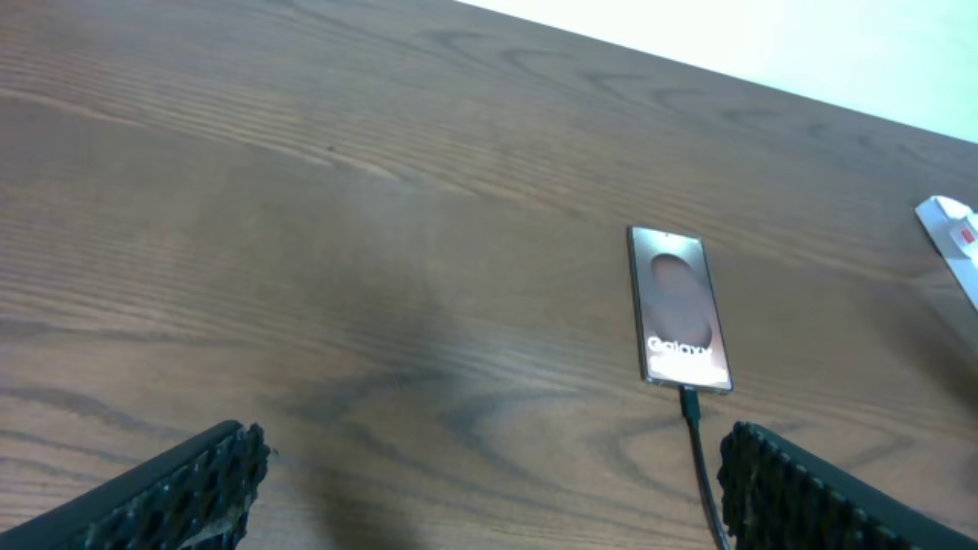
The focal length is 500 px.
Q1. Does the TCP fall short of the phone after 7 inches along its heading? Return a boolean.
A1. True

